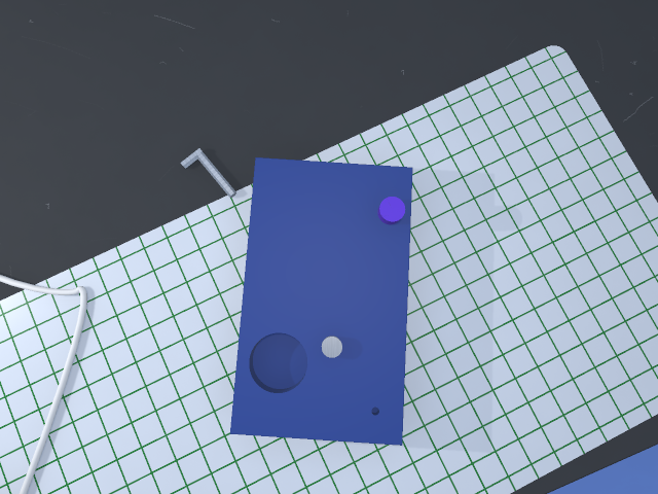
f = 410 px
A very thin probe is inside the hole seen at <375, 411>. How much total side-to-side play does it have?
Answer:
6 millimeters
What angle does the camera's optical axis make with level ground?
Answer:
82°
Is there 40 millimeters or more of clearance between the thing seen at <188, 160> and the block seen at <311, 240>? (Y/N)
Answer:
N
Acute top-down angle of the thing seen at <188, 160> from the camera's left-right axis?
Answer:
50°
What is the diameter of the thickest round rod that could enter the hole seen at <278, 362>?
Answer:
42 millimeters
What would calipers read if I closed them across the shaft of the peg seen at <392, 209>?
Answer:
19 millimeters
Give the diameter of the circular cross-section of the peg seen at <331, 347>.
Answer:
15 millimeters
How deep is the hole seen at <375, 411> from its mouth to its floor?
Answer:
6 millimeters
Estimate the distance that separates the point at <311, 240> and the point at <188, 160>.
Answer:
128 millimeters
